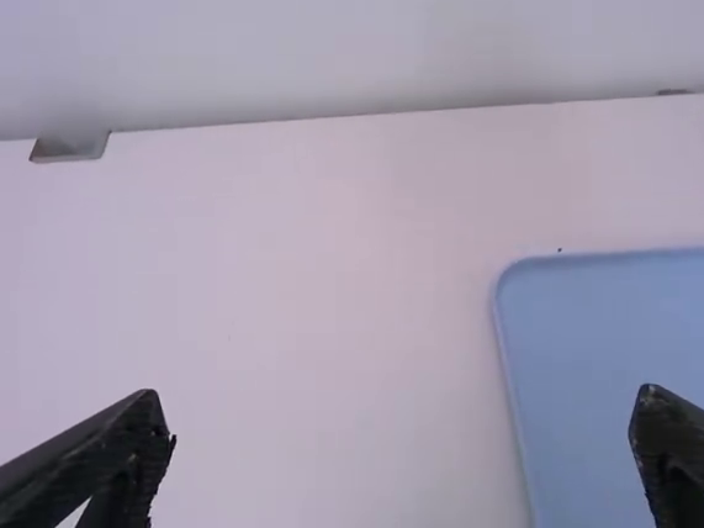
Operator: Could you work out how far sideways the hand needs to shift to line up with the blue tray at pixel <688, 321> in metres?
Robot: 0.202 to the right
Operator: Please estimate how far the blue tray at pixel <688, 321> lies ahead of the gripper tips along its pointing axis. Use metres. Digits only.
Robot: 0.206
